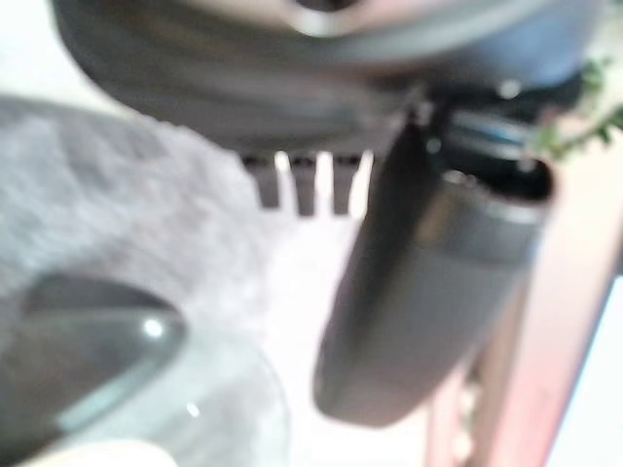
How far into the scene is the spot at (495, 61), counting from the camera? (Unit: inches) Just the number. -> 1.6
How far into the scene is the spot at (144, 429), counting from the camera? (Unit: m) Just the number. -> 0.258
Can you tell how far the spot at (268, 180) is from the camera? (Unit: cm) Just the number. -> 13.6
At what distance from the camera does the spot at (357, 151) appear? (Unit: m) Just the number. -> 0.085
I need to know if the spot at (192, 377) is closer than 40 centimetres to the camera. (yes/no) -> yes
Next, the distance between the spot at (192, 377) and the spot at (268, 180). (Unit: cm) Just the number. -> 24.4
